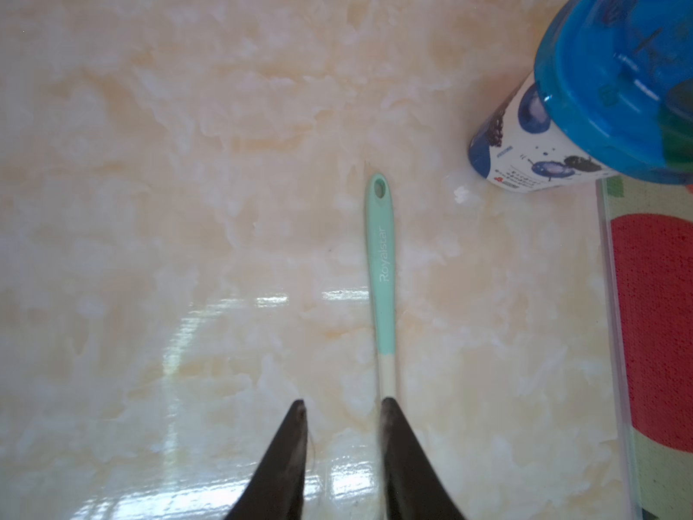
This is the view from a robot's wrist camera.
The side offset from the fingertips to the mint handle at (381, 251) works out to 3 cm right.
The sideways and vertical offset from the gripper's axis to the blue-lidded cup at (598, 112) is 11 cm right and 8 cm up.
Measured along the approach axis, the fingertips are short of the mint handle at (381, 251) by 12 cm.
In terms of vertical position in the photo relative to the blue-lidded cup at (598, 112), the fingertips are further down.
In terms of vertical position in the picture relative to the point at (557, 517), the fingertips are further up.
